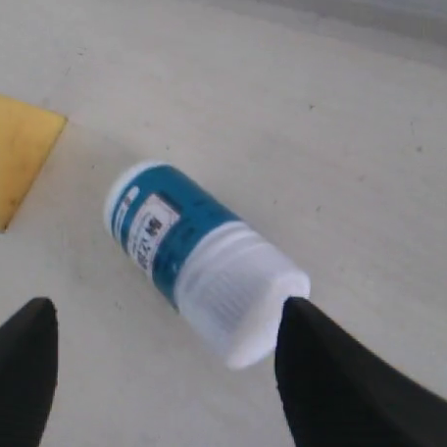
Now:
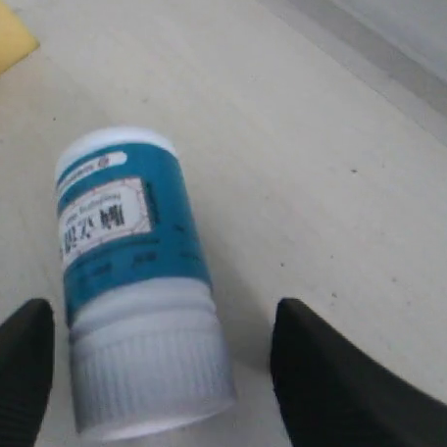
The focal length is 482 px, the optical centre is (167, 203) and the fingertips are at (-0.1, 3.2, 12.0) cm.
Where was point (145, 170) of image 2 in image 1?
[154, 186]
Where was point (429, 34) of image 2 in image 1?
out of view
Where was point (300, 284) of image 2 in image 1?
[293, 211]
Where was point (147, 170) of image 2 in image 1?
[155, 185]
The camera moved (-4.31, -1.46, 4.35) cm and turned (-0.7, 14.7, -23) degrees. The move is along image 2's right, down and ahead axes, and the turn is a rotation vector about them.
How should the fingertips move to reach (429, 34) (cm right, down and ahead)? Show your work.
Same point in image 1: out of view, so can't triangulate
Depth by eye: about 17.0 cm
Right of the camera = (x - centre x) * depth / focal length = (429 - 167) * 17.0 / 482 = 9.2 cm
Down from the camera = (y - centre y) * depth / focal length = (34 - 203) * 17.0 / 482 = -6.0 cm
Offset = (right, down, depth) - fingertips = (9.2, -6.0, 17.0) - (-0.1, 3.2, 12.0) = (9.3, -9.2, 5.0) cm
Between the fingers? no
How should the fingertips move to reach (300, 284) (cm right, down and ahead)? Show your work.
Same point in image 1: (293, 211)
Lens distortion: small
Corrected for the turn = (293, 211) rotated by (0.7, -14.7, 23) degrees = (158, 228)
Disparity in x = 158 - 300 = -142 px
Pixels from centre = 158 - 167 = -9 px
Depth = (focal length * move right - pixels from centre * move ahead) / disparity = (482 * (-4.31) - (-9) * 4.35) / (-142) = (-2077.42 - (-39.15)) / (-142) = -2038.27 / (-142) = 14.4 cm
Right of the camera = (x - centre x) * depth / focal length = (300 - 167) * 14.4 / 482 = 4.0 cm
Down from the camera = (y - centre y) * depth / focal length = (284 - 203) * 14.4 / 482 = 2.4 cm
Offset = (right, down, depth) - fingertips = (4.0, 2.4, 14.4) - (-0.1, 3.2, 12.0) = (4.1, -0.8, 2.4) cm
Between the fingers? no
